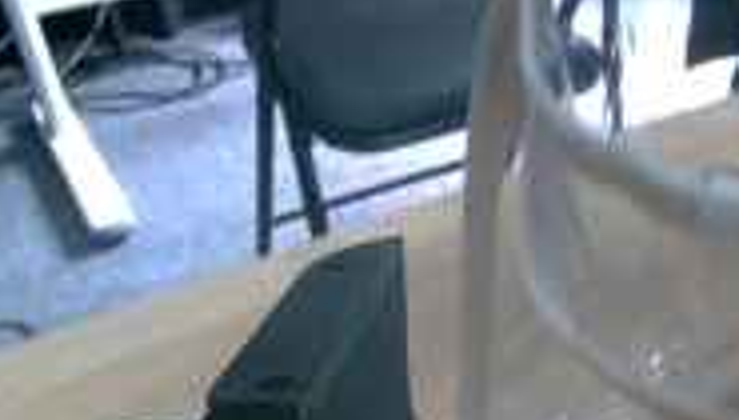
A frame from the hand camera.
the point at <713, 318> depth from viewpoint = 37.8 cm
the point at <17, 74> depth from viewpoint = 199.3 cm
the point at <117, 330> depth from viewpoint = 41.8 cm
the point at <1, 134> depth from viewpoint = 185.7 cm
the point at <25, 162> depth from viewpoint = 176.6 cm
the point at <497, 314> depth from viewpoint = 39.8 cm
